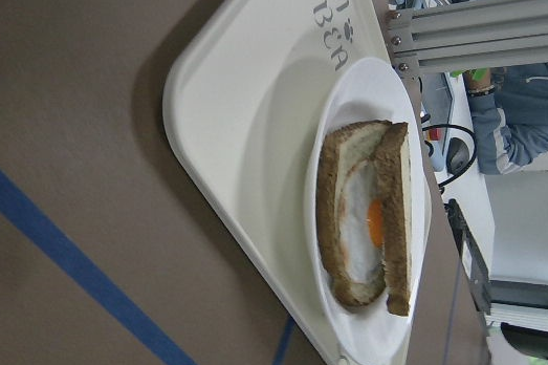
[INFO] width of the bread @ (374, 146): 65 millimetres
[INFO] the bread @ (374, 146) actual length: 132 millimetres
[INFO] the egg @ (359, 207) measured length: 87 millimetres
